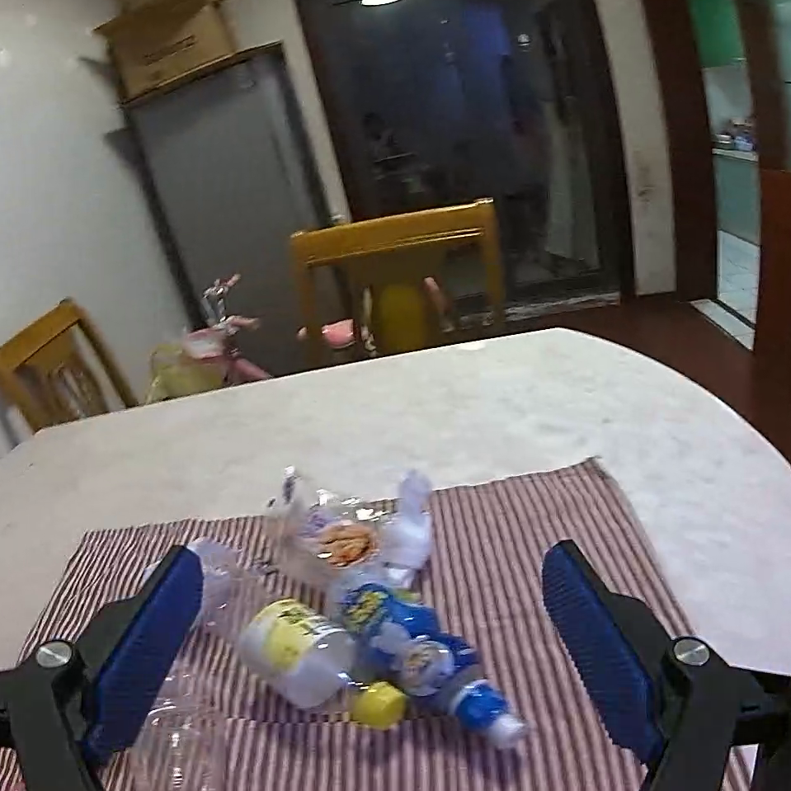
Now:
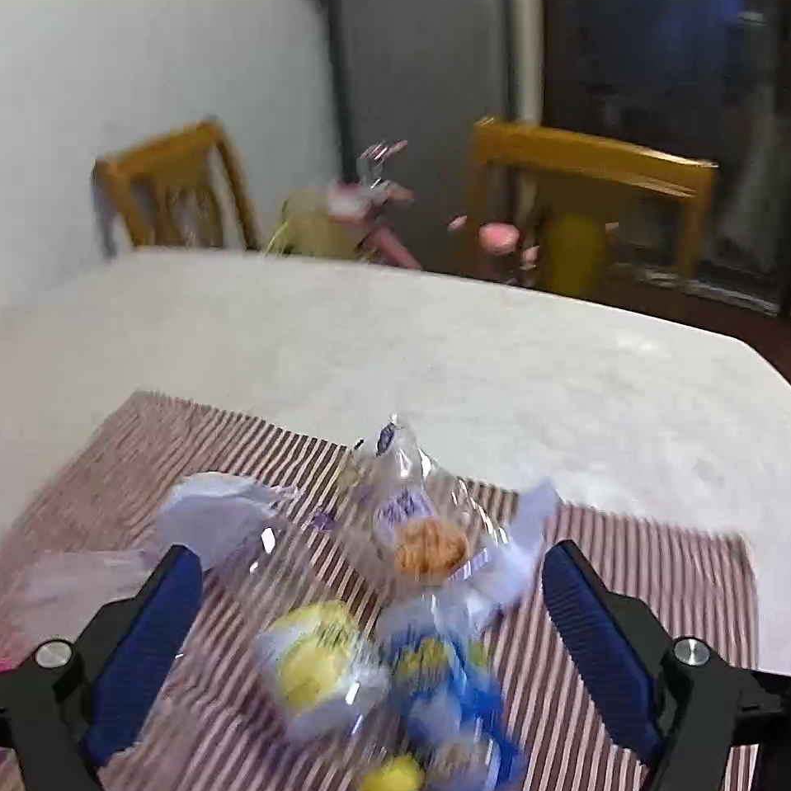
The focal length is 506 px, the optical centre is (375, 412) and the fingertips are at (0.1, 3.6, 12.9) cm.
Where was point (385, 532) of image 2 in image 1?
[309, 545]
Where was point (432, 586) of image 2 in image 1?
[356, 566]
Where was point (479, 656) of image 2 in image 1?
[409, 598]
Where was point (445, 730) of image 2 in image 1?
[401, 647]
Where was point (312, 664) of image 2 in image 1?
[285, 639]
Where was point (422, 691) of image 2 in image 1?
[373, 629]
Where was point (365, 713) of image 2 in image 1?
[343, 669]
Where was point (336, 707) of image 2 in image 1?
[313, 658]
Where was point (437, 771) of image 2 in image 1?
[408, 676]
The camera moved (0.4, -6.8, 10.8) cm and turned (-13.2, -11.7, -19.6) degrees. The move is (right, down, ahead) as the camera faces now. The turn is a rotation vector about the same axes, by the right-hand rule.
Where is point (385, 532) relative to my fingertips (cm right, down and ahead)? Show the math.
In image 1: (309, 545)
Lens distortion: small
Without the rotation = (309, 545) rotated by (13.2, 11.7, 19.6) degrees = (392, 415)
Disparity in y = 415 - 532 = -117 px
Pixels from centre = 415 - 412 = 3 px
Depth = (focal length · move down - pixels from centre · move ahead) / disparity = (506 · (-6.8) - 3 · 10.8) / (-117) = (-3440.8 - 32.4) / (-117) = -3473.2 / (-117) = 29.7 cm
Right of the camera ≈ 0.6 cm
Down from the camera ≈ 7.2 cm
From the fingertips = (right, down, depth) - fingertips = (0.6, 7.2, 29.7) - (0.1, 3.6, 12.9) = (0.5, 3.6, 16.8) cm
Between the fingers? no
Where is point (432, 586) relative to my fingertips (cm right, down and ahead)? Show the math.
In image 1: (356, 566)
Lens distortion: small
Without the rotation = (356, 566) rotated by (13.2, 11.7, 19.6) degrees = (428, 450)
Disparity in y = 450 - 586 = -136 px
Pixels from centre = 450 - 412 = 38 px
Depth = (focal length · move down - pixels from centre · move ahead) / disparity = (506 · (-6.8) - 38 · 10.8) / (-136) = (-3440.8 - 410.4) / (-136) = -3851.2 / (-136) = 28.3 cm
Right of the camera ≈ 3.3 cm
Down from the camera ≈ 10.2 cm
From the fingertips = (right, down, depth) - fingertips = (3.3, 10.2, 28.3) - (0.1, 3.6, 12.9) = (3.2, 6.6, 15.4) cm
Between the fingers? no
